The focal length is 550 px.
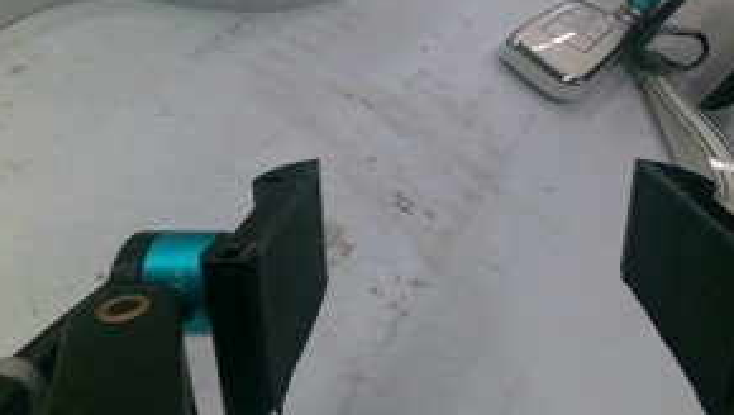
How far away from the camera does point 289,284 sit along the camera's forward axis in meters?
0.09

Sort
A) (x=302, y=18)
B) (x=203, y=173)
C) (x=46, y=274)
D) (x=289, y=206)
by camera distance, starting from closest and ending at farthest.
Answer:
(x=289, y=206), (x=46, y=274), (x=203, y=173), (x=302, y=18)

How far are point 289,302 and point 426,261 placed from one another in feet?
0.32

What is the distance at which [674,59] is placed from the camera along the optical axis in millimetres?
277

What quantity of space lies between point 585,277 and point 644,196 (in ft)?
0.31

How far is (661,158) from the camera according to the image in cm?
23.4

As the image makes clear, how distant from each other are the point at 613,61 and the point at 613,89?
21mm

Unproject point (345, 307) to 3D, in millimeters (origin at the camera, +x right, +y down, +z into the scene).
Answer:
(-6, 31, 172)

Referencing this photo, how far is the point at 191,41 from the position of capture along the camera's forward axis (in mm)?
219

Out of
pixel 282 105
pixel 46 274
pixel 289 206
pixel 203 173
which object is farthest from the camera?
pixel 282 105

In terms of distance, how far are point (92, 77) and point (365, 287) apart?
121 mm

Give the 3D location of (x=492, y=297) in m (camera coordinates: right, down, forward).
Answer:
(0.042, 0.030, 0.182)

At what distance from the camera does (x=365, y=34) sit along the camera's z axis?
0.24 meters

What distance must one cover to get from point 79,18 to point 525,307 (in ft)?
0.64

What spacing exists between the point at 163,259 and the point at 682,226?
8.3cm

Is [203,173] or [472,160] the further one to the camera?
[472,160]

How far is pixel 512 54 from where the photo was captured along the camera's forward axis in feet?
0.79

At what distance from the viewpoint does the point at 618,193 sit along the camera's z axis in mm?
218

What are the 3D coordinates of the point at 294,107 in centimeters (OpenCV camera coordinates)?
(-2.6, -3.8, 21.1)

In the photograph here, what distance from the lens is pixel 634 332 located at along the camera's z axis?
0.18 meters

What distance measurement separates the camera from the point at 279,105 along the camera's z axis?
21.0cm
